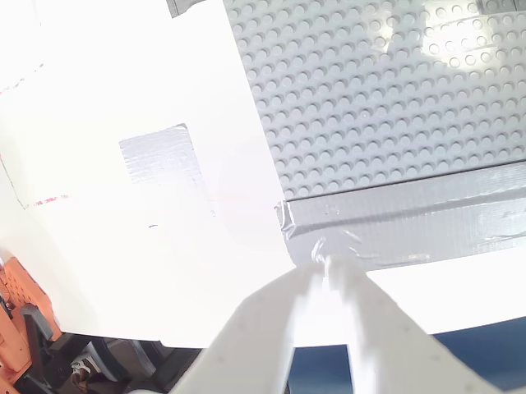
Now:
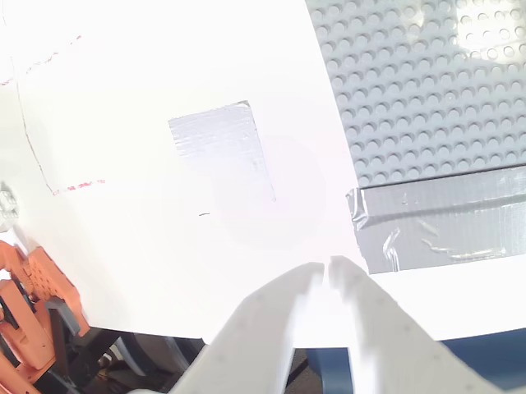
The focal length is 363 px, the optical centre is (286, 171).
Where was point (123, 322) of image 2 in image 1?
[91, 327]
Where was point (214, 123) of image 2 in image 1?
[158, 144]
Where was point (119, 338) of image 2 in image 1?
[90, 344]
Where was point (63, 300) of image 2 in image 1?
[36, 307]
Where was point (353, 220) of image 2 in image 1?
[283, 230]
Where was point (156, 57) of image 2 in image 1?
[107, 84]
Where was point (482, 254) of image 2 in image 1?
[406, 260]
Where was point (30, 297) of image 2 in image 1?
[7, 304]
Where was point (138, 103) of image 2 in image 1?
[93, 126]
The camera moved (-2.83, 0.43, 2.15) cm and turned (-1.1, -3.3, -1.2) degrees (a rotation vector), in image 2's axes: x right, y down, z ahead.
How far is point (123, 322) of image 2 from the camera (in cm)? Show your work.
In image 1: (91, 327)
Lens distortion: too large to triangulate
Depth ≈ 32.1 cm
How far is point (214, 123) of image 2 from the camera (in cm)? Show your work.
In image 1: (158, 144)
Lens distortion: too large to triangulate
Depth ≈ 21.5 cm
